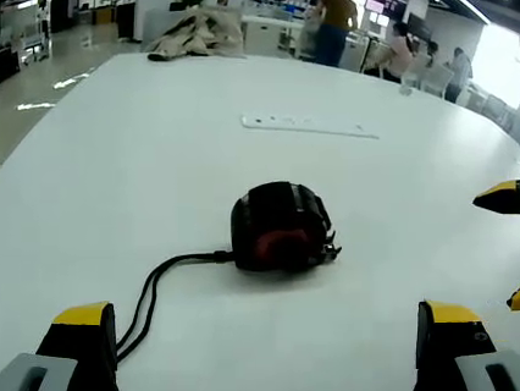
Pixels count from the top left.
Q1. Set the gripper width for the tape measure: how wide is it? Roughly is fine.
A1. roughly 9 centimetres

